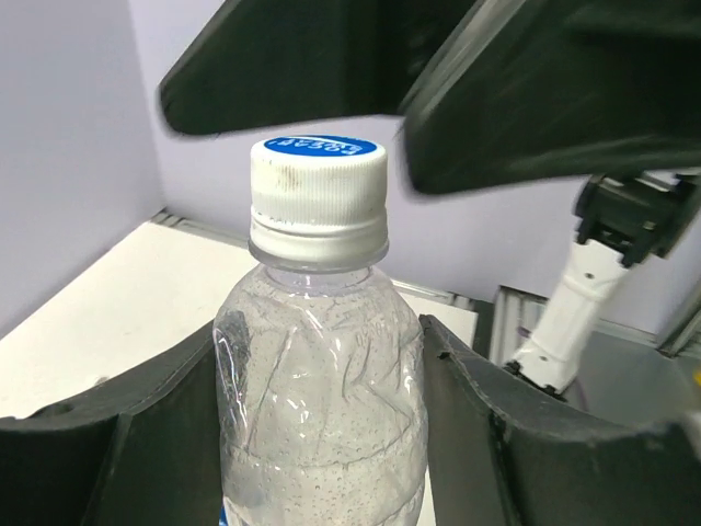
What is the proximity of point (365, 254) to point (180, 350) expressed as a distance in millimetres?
48

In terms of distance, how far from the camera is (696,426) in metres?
0.034

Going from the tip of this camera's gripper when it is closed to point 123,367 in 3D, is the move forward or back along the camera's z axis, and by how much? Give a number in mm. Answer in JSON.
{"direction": "forward", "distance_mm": 562}

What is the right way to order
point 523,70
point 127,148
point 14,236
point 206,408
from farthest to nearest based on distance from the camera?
point 127,148 → point 14,236 → point 206,408 → point 523,70

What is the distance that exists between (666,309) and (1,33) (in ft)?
3.606

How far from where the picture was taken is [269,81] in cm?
13.2

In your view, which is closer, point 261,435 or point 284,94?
point 261,435

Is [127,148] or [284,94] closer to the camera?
[284,94]

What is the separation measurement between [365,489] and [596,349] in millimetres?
826

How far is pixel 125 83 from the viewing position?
848 millimetres

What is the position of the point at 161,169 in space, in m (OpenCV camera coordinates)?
(-0.404, -0.200, 1.011)

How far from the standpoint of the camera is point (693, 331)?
786mm

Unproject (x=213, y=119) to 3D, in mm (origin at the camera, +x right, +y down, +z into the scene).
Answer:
(-37, -38, 126)

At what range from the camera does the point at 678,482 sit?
0.035 m

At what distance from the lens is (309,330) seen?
0.104 m

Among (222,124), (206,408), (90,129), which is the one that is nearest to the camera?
(206,408)

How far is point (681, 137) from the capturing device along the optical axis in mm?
93

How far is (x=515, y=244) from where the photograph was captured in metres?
0.846

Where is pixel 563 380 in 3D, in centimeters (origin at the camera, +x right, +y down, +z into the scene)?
(25.0, 13.8, 55.4)

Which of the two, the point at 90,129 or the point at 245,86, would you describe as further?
the point at 90,129

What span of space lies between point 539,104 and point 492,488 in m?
0.059

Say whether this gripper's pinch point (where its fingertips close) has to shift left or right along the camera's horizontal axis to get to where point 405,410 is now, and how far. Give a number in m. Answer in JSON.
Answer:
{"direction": "right", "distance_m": 0.019}

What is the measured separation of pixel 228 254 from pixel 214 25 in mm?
847

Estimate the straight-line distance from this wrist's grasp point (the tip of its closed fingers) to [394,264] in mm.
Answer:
802

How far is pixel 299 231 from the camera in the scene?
0.096m

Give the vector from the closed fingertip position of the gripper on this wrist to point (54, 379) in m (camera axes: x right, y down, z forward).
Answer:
(-0.427, 0.152, 0.533)

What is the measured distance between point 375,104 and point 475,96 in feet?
0.285
